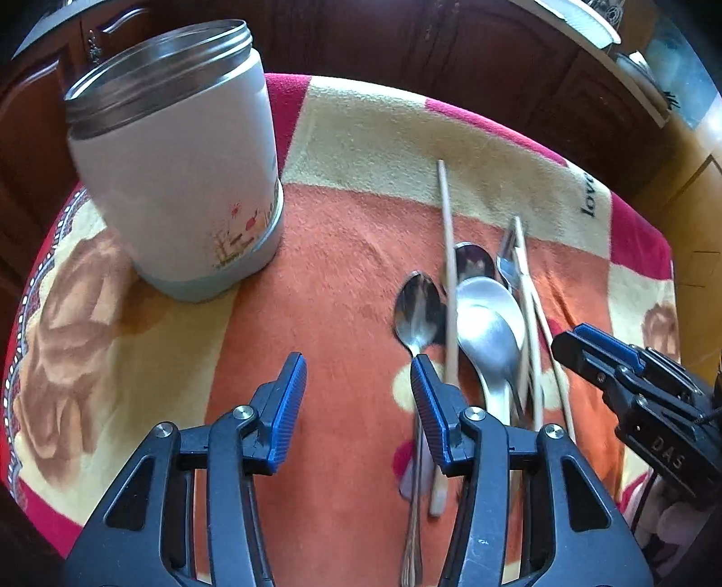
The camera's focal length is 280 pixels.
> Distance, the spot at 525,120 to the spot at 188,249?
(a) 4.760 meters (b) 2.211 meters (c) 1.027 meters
(c) 1.027 meters
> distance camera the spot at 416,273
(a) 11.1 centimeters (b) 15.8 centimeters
(b) 15.8 centimeters
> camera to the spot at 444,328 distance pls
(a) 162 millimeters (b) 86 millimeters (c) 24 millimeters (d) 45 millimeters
(a) 162 millimeters
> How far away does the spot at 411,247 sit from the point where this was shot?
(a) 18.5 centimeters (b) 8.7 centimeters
(a) 18.5 centimeters
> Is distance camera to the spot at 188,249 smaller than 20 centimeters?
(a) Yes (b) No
(a) Yes
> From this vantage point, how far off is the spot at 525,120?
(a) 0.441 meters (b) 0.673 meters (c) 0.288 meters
(b) 0.673 meters
